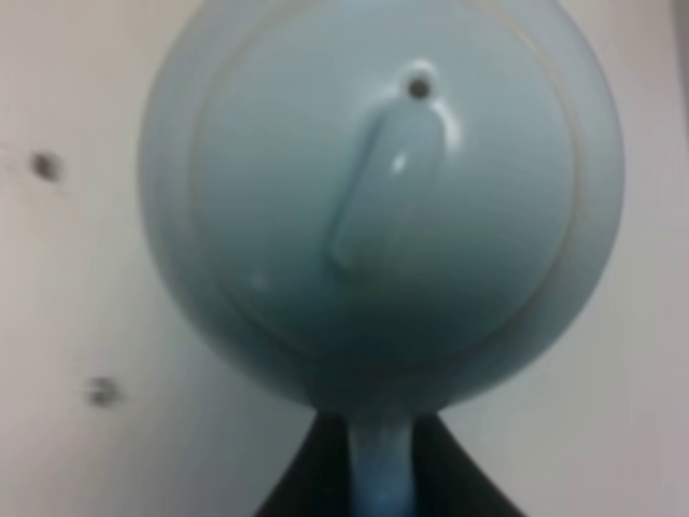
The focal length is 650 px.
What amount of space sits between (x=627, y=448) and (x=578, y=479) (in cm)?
3.6

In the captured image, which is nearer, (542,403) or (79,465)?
(79,465)

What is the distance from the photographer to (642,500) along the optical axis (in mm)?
353

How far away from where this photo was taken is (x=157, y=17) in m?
0.254

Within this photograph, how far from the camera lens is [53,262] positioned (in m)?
0.237

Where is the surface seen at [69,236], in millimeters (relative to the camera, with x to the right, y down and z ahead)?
(-100, -10, 240)

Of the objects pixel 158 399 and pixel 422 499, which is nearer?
pixel 422 499

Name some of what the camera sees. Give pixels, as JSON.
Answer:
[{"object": "handle", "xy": [380, 479]}]

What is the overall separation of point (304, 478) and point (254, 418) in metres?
0.180

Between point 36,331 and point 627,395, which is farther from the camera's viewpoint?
point 627,395

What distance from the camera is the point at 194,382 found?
0.257 m

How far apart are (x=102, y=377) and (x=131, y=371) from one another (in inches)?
0.41

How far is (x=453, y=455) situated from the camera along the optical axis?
0.100 m

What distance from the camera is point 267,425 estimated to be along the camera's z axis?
0.269 metres

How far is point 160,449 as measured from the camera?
0.252m

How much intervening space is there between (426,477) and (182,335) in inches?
7.01

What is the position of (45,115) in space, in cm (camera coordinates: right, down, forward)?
(-10.7, -5.3, 23.7)

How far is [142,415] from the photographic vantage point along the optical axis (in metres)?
0.249
